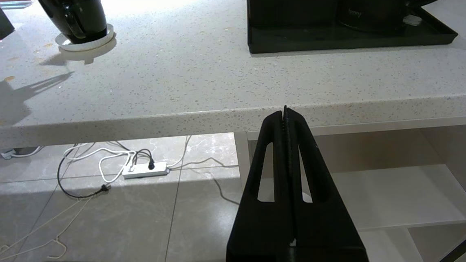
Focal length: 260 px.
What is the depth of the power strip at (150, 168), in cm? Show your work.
Physical size ≈ 22.2 cm
Opposite edges: (121, 172), (167, 167)
Size in the image = √((167 − 121)² + (172 − 167)²) = 46 px
Distance = focal length × physical size ÷ size in the image = 260 × 22.2 ÷ 46 = 125.5 cm
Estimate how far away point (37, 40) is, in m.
0.481
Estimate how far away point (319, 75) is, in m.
0.366
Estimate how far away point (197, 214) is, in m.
1.120
